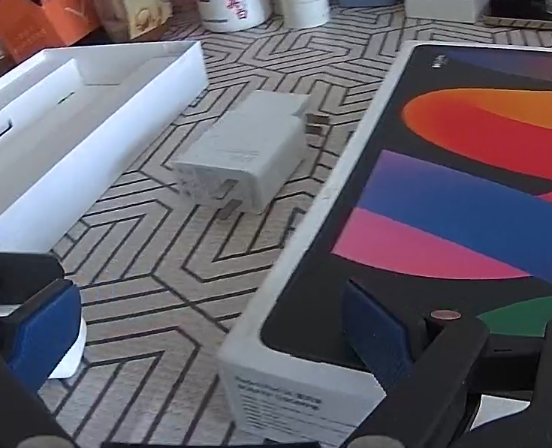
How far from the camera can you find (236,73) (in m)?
0.456

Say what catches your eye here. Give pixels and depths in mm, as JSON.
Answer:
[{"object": "tray", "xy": [38, 137], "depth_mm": 406}, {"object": "box", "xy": [519, 212], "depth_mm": 198}]

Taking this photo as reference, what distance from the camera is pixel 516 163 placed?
8.78 inches

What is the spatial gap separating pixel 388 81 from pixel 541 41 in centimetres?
21.7

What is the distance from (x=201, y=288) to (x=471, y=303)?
0.417ft

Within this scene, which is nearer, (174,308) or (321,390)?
(321,390)

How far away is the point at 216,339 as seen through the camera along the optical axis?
22.7 cm

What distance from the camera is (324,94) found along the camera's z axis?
395 millimetres

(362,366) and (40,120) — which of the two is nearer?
(362,366)

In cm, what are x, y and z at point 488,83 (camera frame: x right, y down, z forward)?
(11.7, -7.3, 28.4)

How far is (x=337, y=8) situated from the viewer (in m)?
0.564

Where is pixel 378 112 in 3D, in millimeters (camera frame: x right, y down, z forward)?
(52, -55, 275)

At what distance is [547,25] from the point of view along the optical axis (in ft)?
1.433

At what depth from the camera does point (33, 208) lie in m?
0.278

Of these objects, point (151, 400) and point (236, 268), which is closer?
point (151, 400)

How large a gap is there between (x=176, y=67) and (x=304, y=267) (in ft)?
0.821

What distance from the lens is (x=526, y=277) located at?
17.2 cm

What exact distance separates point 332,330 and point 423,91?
16.6 centimetres
